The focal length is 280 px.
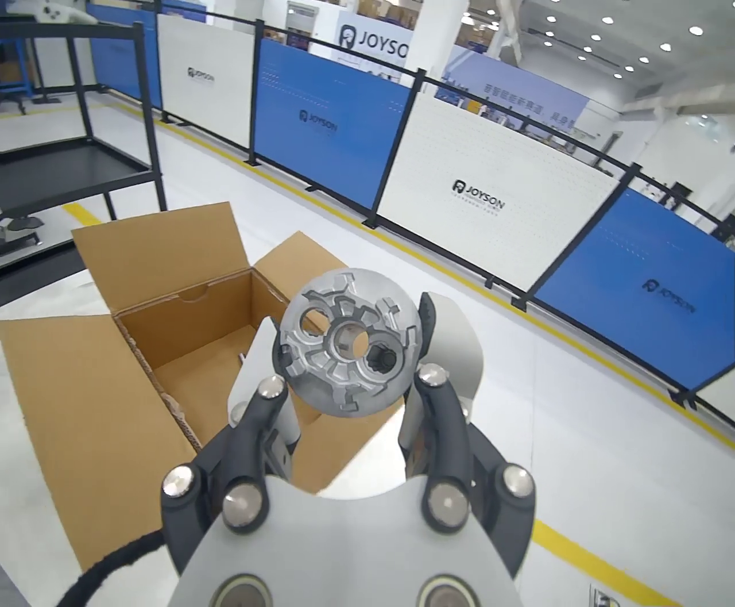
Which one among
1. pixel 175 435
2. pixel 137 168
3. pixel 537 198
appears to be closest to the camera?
pixel 175 435

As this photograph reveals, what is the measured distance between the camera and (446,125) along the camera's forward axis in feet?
6.134

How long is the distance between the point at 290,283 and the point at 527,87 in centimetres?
431.2

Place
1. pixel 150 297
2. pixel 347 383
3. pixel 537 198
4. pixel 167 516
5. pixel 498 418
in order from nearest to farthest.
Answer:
pixel 167 516 → pixel 347 383 → pixel 150 297 → pixel 498 418 → pixel 537 198

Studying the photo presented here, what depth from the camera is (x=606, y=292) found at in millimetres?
1966

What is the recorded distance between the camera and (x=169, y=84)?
2.566m

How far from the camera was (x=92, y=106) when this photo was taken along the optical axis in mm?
2494

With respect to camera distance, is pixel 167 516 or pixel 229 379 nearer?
pixel 167 516

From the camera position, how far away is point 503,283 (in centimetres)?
231.7

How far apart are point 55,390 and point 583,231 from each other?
2528 mm

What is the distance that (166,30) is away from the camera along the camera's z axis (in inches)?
90.45

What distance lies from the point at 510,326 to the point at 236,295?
1.969 metres

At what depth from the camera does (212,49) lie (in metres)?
2.221

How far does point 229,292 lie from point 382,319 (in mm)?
490

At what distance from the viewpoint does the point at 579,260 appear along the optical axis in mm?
1960

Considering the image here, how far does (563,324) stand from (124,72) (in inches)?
186.76

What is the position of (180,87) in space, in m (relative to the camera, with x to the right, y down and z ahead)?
(-1.778, -2.122, 2.541)

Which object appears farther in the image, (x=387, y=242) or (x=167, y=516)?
(x=387, y=242)

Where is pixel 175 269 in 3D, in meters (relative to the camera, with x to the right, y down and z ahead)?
(-0.291, -0.050, 0.428)

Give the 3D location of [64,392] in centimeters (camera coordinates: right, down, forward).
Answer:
(-31.7, 9.5, 27.6)

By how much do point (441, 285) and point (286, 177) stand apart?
1767 mm

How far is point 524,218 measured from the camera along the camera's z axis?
2007 millimetres

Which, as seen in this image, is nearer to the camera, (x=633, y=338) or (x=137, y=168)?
(x=137, y=168)
